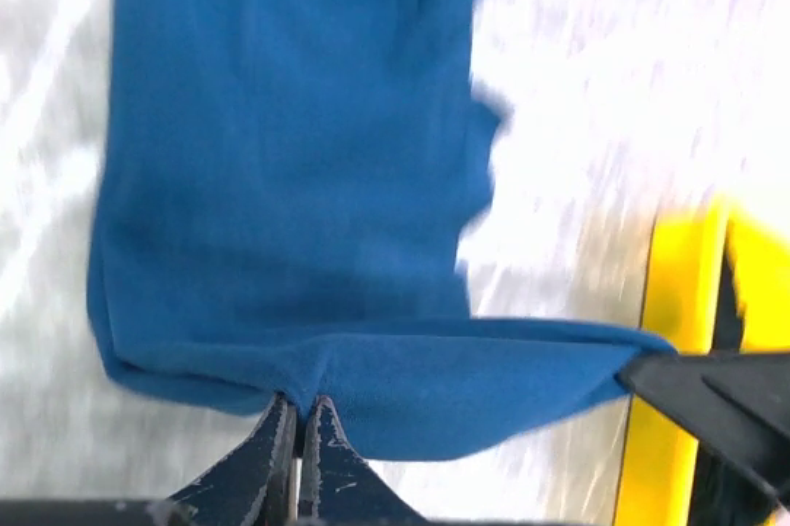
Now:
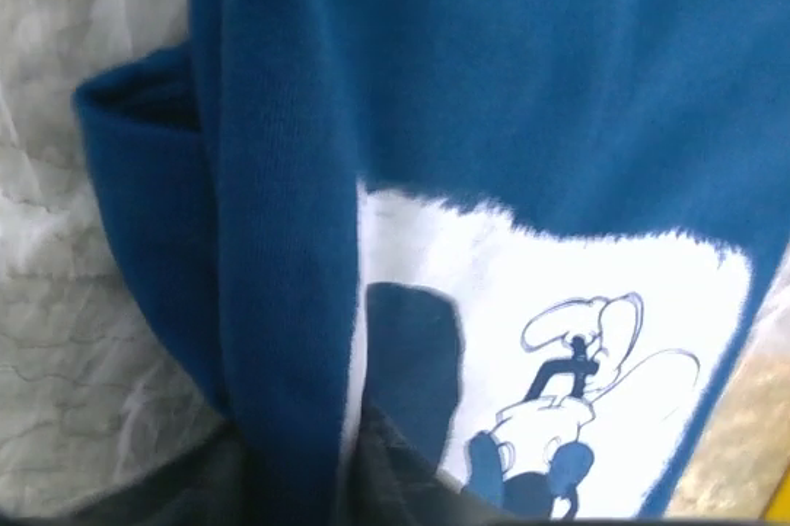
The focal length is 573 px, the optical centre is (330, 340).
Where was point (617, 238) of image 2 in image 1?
out of view
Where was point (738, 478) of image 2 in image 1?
[600, 250]
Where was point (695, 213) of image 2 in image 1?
out of view
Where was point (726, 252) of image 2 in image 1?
out of view
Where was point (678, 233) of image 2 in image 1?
out of view
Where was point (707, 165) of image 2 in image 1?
out of view
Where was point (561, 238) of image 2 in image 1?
out of view
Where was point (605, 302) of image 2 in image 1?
out of view
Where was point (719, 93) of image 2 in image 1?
out of view
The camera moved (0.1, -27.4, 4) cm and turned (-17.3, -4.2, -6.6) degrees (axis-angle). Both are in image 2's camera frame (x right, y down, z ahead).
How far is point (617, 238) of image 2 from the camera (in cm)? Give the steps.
In image 1: out of view, so can't triangulate
Estimated depth ≈ 15.8 cm
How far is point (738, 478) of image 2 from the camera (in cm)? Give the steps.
In image 1: (600, 250)
Lens distortion: small
Corrected for the turn = (600, 250) rotated by (17.3, 4.2, 6.6) degrees = (703, 91)
Parallax in y = 91 − 478 = -387 px
Pixels from centre = 91 − 340 = -249 px
Depth = (focal length × move down − pixels from centre × move ahead) / parallax = (573 × (-27.4) − (-249) × 4) / (-387) = (-15700.2 − (-996)) / (-387) = -14704.2 / (-387) = 38.0 cm
